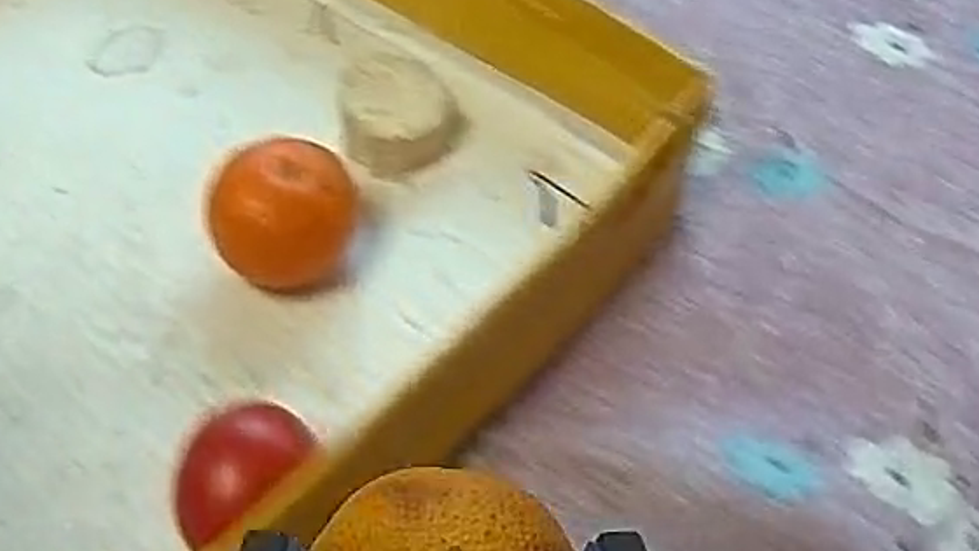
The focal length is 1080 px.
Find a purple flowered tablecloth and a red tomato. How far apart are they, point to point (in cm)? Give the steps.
Purple flowered tablecloth: at (876, 167), depth ≈ 27.8 cm
Red tomato: at (236, 469), depth ≈ 19.4 cm
Difference across the image ≈ 17.2 cm
Depth difference = 27.8 - 19.4 = 8.4 cm
Straight-line distance = sqrt(difference across the image^2 + depth difference^2) = sqrt(17.2^2 + 8.4^2) = 19.1 cm
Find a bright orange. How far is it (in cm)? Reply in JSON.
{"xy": [282, 214], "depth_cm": 23.4}
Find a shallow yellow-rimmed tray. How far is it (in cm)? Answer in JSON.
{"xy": [507, 341], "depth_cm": 21.5}
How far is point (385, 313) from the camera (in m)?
0.25
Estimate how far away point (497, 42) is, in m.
0.28
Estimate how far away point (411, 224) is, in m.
0.27
